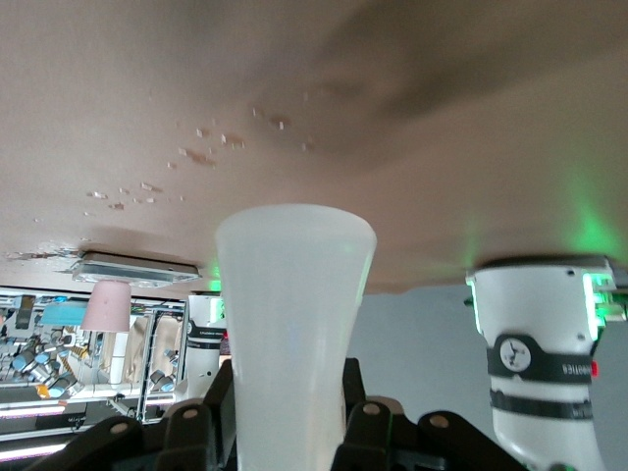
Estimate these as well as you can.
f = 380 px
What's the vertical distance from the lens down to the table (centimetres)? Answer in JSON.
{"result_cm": 10.2}
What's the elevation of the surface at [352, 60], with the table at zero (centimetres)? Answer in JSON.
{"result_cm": 0.0}
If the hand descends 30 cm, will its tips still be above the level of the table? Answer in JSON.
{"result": false}
